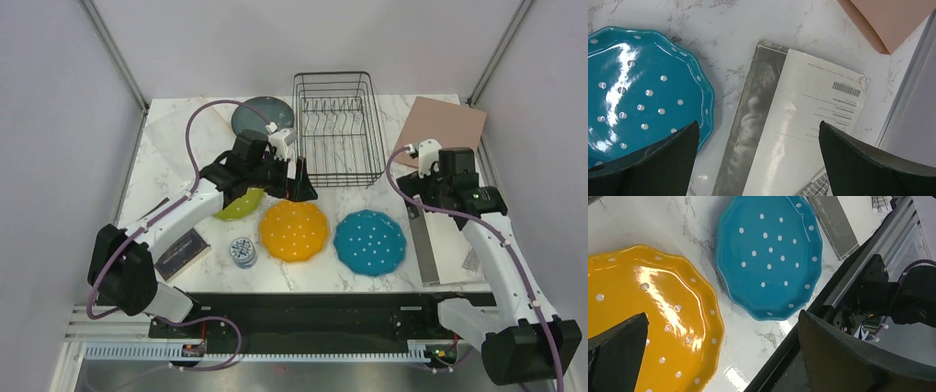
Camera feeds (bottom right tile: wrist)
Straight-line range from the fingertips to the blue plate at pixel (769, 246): 24.8 centimetres.
